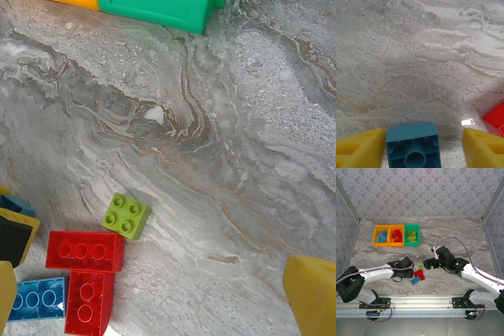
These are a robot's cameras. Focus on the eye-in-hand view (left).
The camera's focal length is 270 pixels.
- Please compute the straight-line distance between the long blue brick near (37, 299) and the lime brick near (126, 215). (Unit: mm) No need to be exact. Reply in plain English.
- Best guess: 105 millimeters.
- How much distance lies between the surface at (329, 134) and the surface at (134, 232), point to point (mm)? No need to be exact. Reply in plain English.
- About 184 millimeters.
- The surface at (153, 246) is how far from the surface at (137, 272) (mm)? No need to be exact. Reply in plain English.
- Approximately 25 millimeters.
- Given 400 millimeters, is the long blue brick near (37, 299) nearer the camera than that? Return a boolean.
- True
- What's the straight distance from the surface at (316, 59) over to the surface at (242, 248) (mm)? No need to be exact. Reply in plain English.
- Around 186 millimeters, point to point.
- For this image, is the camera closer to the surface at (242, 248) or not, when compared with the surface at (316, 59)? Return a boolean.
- True
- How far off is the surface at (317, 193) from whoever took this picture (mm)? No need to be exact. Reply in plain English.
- It's roughly 228 millimeters from the lens.
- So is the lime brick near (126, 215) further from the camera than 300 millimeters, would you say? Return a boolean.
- False
